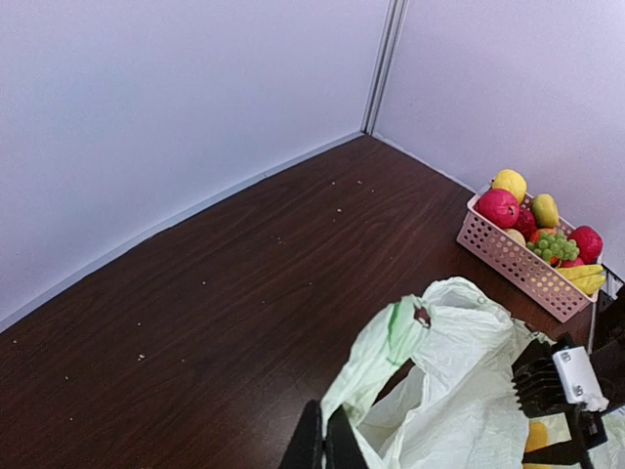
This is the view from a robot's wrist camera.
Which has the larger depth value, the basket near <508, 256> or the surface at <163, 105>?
The basket near <508, 256> is the farther one.
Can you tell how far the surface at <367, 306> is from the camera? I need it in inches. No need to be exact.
Depth: 18 in.
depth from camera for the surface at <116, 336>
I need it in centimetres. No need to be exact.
The depth is 36 cm.
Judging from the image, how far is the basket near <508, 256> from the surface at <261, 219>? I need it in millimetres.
Best guess: 438 mm.
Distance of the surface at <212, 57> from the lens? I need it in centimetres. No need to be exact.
It's about 43 cm away.
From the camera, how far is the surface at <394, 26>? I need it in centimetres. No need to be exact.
68 cm or so.
